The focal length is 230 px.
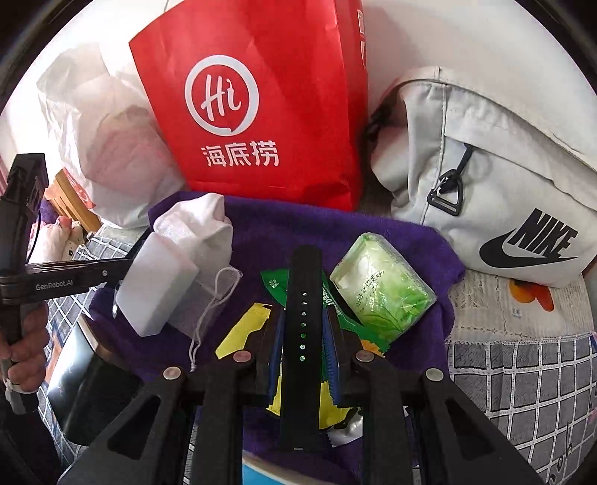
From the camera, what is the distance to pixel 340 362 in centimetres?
7.7

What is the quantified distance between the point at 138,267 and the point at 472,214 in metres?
0.288

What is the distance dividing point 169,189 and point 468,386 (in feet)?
1.364

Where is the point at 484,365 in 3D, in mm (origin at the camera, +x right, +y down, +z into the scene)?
(153, 94, 132)

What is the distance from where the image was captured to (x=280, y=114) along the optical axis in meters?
0.165

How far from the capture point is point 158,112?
190mm

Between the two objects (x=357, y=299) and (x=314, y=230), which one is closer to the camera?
(x=357, y=299)

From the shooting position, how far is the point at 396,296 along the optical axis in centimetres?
14.4

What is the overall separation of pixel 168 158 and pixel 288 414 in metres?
0.338

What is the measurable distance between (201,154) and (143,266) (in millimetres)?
142

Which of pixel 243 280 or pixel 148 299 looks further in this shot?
pixel 243 280

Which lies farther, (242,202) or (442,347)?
(242,202)

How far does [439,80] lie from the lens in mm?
113

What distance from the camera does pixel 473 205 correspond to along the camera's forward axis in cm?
15.1

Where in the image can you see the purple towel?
(392, 238)

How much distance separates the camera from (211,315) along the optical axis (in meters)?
0.186

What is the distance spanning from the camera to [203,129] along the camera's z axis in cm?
19.6

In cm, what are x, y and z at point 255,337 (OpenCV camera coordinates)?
(-2.1, 3.7, 9.5)
